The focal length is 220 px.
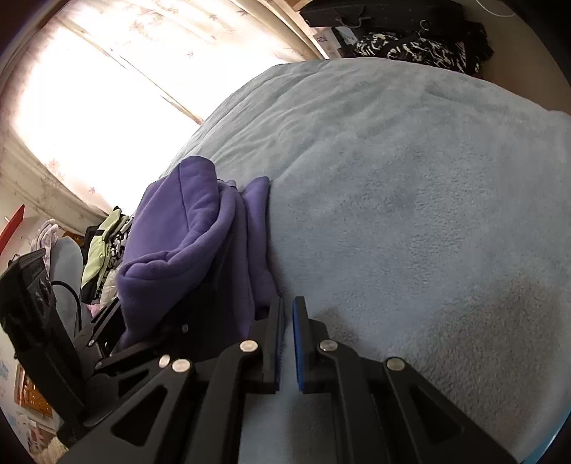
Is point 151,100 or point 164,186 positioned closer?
point 164,186

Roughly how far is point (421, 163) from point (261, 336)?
0.557 feet

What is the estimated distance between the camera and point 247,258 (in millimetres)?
192

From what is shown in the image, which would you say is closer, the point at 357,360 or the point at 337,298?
the point at 357,360

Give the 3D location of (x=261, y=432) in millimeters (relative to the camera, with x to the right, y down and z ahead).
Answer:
(-19, 142, 120)

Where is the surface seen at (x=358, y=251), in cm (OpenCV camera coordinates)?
(5.1, 0.4, 15.2)

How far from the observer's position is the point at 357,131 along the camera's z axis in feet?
0.721

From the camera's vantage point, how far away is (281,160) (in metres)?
0.303

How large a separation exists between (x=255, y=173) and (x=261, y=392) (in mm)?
321

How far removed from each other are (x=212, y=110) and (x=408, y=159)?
131.5 cm

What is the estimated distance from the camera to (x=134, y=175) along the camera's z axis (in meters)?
1.184

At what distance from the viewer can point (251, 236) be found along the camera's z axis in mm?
213

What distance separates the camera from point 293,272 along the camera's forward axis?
18.3 centimetres

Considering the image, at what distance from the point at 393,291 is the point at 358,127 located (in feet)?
0.650

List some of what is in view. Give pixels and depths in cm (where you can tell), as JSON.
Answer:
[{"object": "blanket", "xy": [410, 178], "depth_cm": 14.6}, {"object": "hoodie", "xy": [186, 236]}]

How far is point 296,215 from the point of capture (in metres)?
0.217

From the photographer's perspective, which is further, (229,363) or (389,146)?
(389,146)

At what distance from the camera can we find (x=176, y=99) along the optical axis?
3.145 feet
